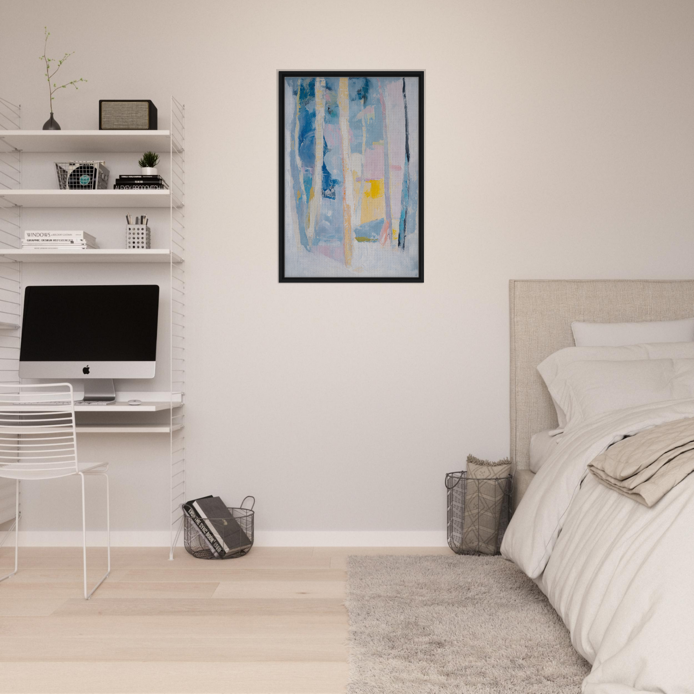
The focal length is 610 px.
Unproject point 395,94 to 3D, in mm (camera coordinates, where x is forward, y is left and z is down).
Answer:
(3086, -248, -1286)

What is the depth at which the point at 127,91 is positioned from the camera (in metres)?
3.09

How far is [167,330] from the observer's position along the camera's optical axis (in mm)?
3080

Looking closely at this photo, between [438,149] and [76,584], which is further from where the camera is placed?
[438,149]

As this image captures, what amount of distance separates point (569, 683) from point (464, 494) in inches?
50.9

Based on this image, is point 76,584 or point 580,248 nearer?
point 76,584

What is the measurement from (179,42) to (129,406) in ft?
6.10

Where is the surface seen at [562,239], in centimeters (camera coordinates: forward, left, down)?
(307, -110, -55)

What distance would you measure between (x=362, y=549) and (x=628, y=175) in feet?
7.58

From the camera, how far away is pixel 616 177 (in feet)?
10.1

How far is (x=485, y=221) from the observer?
3076 millimetres

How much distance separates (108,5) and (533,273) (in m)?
2.56

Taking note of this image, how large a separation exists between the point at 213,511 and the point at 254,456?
0.35m

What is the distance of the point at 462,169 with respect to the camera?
121 inches

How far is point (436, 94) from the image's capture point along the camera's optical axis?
3080 mm

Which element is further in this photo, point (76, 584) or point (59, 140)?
point (59, 140)

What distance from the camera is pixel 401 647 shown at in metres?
1.85

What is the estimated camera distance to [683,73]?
3.07 m

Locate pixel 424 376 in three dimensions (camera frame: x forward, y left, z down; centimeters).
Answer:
(307, -40, 15)

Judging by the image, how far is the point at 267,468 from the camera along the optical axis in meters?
3.07

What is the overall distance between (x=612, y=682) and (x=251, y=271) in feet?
7.64
